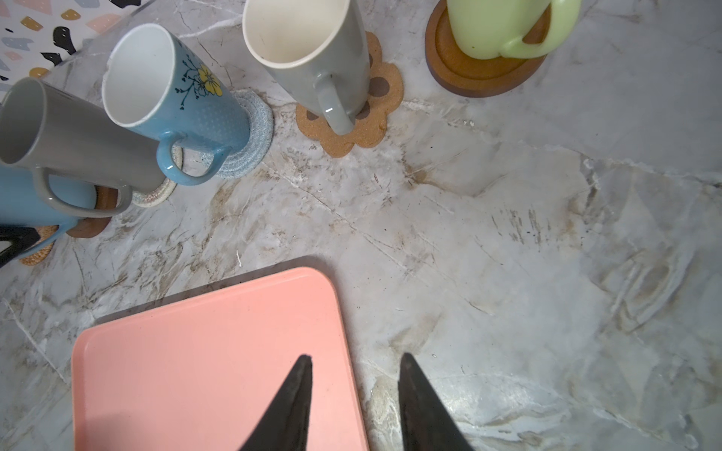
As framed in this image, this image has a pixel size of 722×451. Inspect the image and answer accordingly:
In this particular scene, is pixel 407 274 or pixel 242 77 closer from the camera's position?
pixel 407 274

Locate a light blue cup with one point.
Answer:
(23, 195)

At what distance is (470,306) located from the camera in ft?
0.71

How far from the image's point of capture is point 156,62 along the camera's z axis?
22.9cm

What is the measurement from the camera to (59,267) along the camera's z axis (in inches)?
15.05

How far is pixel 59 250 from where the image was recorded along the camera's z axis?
38.6cm

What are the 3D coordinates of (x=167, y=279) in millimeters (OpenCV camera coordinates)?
(-238, 66, 319)

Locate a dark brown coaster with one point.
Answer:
[91, 227]

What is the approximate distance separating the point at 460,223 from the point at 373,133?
4.58 inches

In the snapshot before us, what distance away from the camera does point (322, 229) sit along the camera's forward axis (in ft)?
0.87

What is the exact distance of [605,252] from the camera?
194mm

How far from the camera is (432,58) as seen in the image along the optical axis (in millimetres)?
239

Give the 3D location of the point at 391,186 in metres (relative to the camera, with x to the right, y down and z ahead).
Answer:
(0.035, -0.034, 0.248)

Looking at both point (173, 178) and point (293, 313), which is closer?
point (173, 178)

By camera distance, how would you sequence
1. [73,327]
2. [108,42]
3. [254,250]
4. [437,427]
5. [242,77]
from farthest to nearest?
[108,42]
[73,327]
[242,77]
[254,250]
[437,427]

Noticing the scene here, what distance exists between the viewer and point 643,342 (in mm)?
182

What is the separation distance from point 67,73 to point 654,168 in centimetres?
78.3

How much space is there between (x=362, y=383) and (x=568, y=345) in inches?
6.73

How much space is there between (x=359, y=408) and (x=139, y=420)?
282mm
